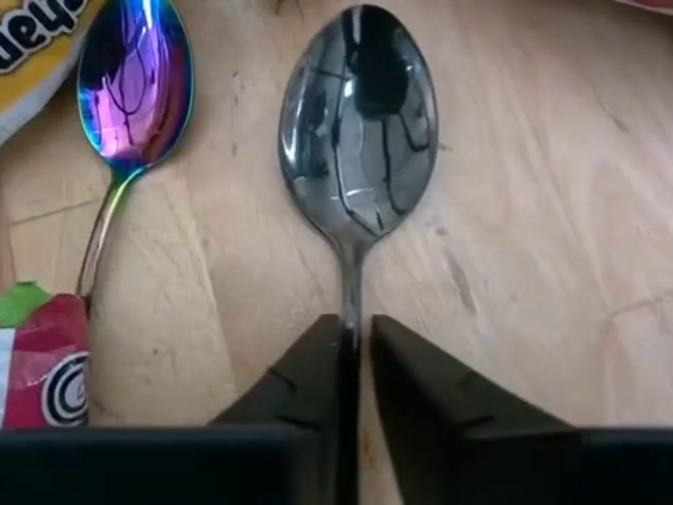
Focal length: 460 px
(1) If I'm looking through this camera, how far away is the point at <220, 166>? Measure in m.
Solution: approximately 0.110 m
(2) What's the distance to the point at <39, 69> from the camera position? Measure in m.
Solution: approximately 0.101 m
(3) Range to the point at <177, 418>? Measure in m.
Solution: approximately 0.102 m
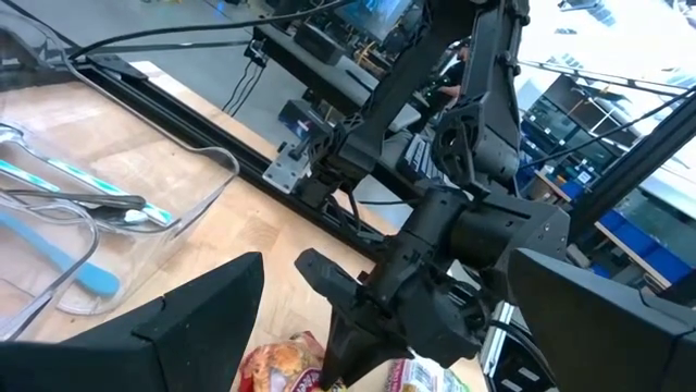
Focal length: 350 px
(4) If I'm looking through this camera, how far away is the point at <230, 34>? Measure in m.
Solution: approximately 4.199 m
(5) What's the distance to the point at <671, 32> from the camera position? Measure in m.
Solution: approximately 3.592 m
(6) Range to the point at <475, 181>? Measure in m.
Solution: approximately 0.275 m
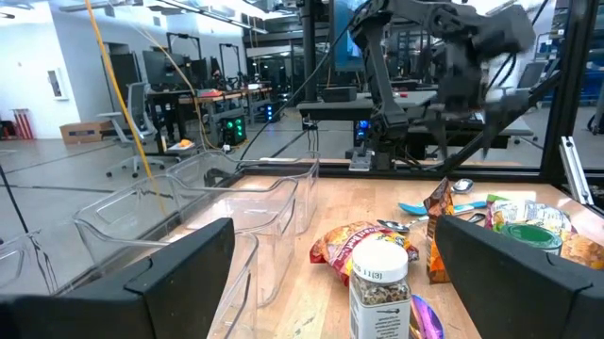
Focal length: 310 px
(7) If I'm looking through this camera, how far away is the point at <552, 152>? Measure in m.
Solution: approximately 0.652 m
(8) What's the distance to the point at <135, 24> from the camera position? Measure in m.
Solution: approximately 4.896 m
(9) Range to the point at <186, 150>? Measure in m.
Solution: approximately 3.866 m
